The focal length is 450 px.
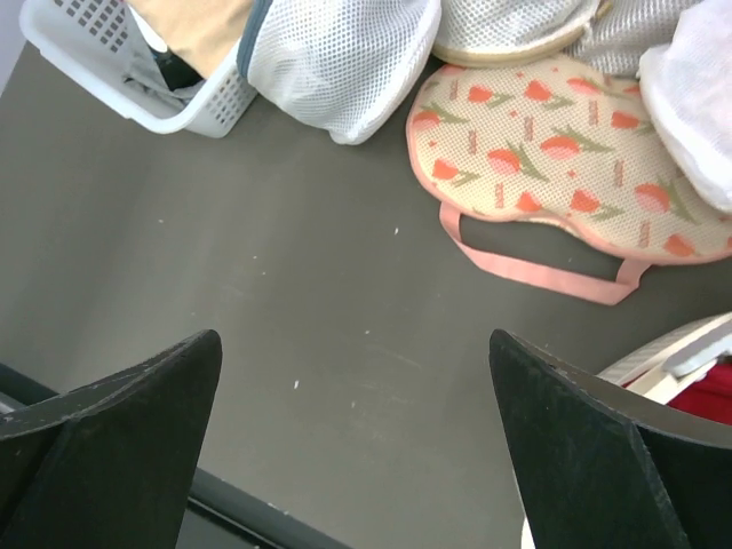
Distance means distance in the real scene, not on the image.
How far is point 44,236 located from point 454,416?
0.54m

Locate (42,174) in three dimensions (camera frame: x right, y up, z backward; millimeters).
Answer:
(-416, 134, -571)

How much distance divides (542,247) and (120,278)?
46.6 cm

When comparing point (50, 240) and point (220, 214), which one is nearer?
point (220, 214)

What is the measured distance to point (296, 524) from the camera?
17.16 inches

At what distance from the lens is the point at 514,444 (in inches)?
5.00

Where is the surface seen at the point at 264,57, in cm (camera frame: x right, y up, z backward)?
(-8.7, 18.9, -38.2)

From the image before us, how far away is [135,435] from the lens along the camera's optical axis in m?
0.09

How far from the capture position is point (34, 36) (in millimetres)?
468

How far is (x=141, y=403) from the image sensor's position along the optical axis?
0.09 m

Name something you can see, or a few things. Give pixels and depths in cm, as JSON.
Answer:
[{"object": "flowered pouch", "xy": [549, 136], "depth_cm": 38.8}]

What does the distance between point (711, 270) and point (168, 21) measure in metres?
0.57

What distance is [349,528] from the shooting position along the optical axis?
42.3cm

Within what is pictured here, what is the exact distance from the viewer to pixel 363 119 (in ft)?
1.31

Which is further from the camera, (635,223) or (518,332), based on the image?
(518,332)

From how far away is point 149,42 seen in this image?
48.1 cm

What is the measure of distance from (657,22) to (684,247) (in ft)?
0.63

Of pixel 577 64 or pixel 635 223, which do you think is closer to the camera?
pixel 635 223
